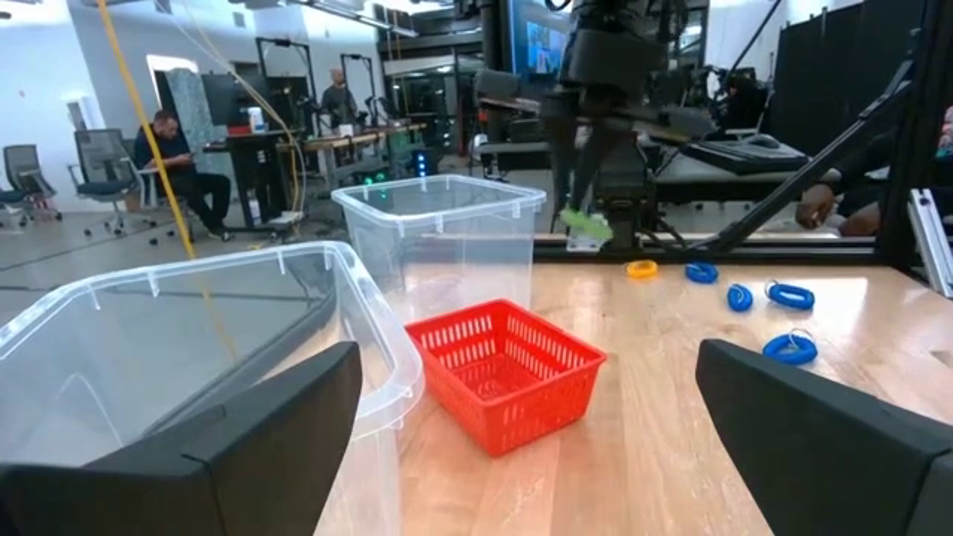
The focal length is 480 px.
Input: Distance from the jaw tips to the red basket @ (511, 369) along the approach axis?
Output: 29 centimetres
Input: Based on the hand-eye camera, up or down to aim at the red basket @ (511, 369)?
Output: Down
